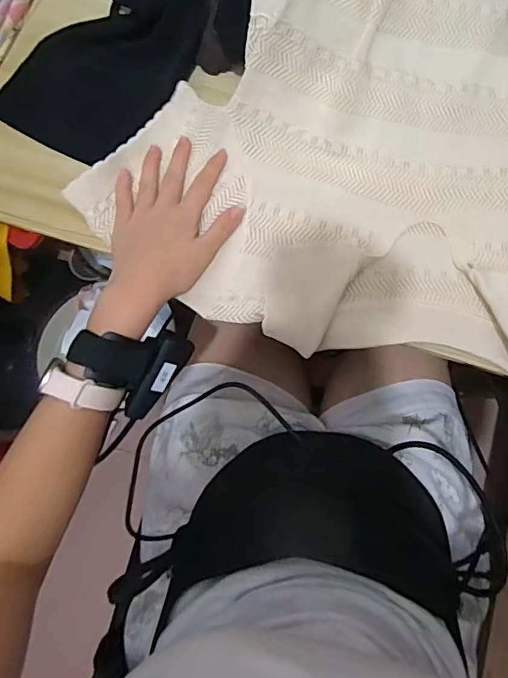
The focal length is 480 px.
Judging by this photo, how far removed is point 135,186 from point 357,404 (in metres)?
0.337

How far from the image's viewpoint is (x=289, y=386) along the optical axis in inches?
23.96

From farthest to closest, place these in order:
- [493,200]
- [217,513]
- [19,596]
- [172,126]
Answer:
[217,513] → [172,126] → [493,200] → [19,596]

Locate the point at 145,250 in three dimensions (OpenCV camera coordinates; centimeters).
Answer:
(-8.8, -7.7, 41.6)

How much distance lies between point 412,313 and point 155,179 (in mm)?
267

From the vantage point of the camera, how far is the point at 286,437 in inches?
22.31

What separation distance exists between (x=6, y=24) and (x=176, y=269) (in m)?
0.332

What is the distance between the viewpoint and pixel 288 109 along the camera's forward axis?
414 mm

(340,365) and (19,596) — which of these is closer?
(19,596)

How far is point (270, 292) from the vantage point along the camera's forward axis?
412 millimetres

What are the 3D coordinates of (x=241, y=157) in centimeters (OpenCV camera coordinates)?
(-1.3, -17.5, 44.3)

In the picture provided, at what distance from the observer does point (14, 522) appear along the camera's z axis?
0.375 metres

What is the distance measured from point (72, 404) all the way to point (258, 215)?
0.670 ft

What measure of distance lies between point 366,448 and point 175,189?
33.9 centimetres

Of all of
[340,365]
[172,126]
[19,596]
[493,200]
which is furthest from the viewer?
[340,365]

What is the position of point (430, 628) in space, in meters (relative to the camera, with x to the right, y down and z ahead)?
(0.147, 0.225, 0.433)

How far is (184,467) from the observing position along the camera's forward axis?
0.572m

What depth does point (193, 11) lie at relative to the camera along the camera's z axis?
42.0 centimetres

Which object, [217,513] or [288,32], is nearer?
[288,32]

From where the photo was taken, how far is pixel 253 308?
0.421 m

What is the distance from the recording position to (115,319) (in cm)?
39.5

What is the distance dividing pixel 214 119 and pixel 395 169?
0.178 meters
